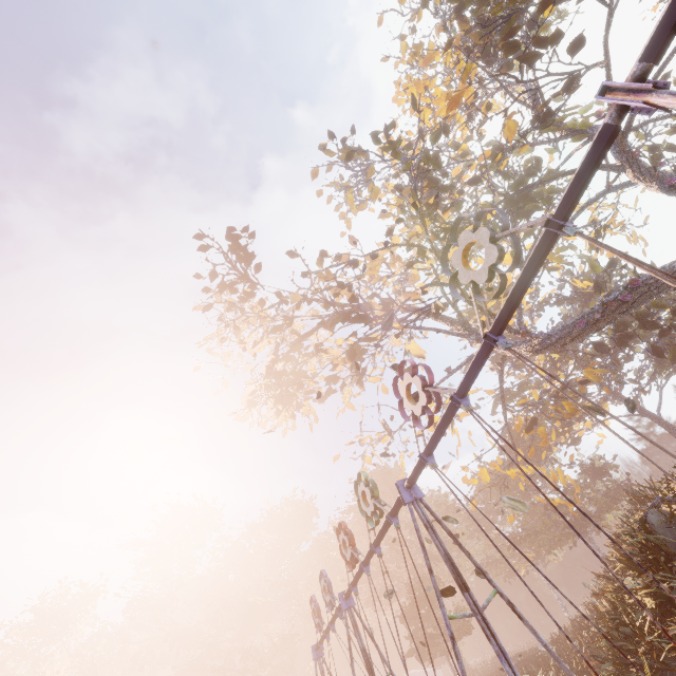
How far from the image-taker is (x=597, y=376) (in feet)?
68.2

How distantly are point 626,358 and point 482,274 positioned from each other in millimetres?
37451

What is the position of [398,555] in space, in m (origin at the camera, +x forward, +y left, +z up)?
(45.94, -8.25, -29.50)

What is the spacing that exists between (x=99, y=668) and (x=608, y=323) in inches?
2710

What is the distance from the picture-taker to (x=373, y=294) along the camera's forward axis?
13.8 m

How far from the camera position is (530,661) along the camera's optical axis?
28078 millimetres

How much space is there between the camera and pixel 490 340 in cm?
415

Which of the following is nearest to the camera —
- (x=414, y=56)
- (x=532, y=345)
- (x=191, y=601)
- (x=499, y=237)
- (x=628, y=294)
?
(x=499, y=237)

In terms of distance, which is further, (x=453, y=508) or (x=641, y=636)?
(x=453, y=508)

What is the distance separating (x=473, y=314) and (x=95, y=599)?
70.1 m

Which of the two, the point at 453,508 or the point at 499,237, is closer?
the point at 499,237

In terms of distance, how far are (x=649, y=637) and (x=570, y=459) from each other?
53.3 ft

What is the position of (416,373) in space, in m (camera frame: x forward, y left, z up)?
(5.72, -1.33, -0.60)

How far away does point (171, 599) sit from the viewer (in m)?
50.5

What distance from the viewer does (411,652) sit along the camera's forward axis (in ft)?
102

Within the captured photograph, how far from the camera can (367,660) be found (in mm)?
8773

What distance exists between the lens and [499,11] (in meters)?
10.4

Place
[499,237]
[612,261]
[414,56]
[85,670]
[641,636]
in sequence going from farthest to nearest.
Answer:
1. [85,670]
2. [414,56]
3. [612,261]
4. [641,636]
5. [499,237]

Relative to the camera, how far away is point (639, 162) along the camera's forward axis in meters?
15.7

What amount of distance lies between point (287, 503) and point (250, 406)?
51.4 meters

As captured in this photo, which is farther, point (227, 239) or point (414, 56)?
point (414, 56)

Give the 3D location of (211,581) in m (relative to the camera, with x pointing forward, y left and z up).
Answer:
(57.03, 21.30, -41.08)

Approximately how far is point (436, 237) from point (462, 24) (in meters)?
13.9
